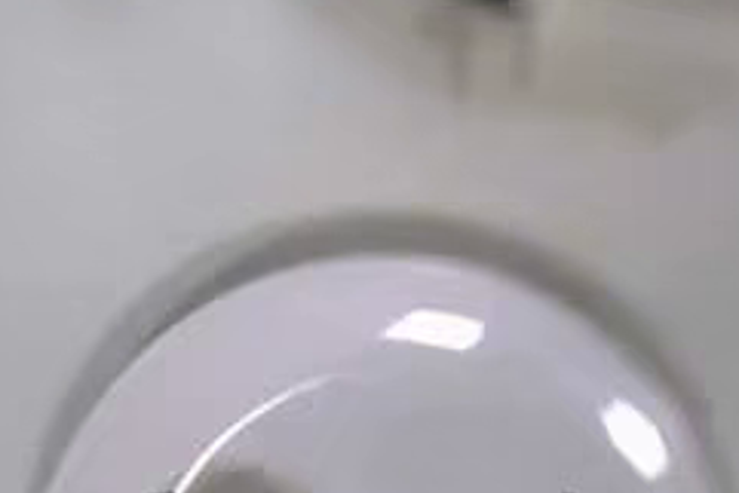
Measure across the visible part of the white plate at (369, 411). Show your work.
True size: about 27.1 cm
Edges: (82, 430), (695, 437)
Size in pixels = sqrt((695 - 82)^2 + (437 - 430)^2) = 613 px
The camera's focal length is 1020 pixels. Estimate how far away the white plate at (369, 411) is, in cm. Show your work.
Distance = focal length * true size / size in pixels = 1020 * 27.1 / 613 = 45.1 cm
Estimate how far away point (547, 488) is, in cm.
46.5
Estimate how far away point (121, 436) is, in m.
0.439
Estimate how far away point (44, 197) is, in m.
0.472
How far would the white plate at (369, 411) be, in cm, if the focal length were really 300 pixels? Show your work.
Distance = focal length * true size / size in pixels = 300 * 27.1 / 613 = 13.3 cm
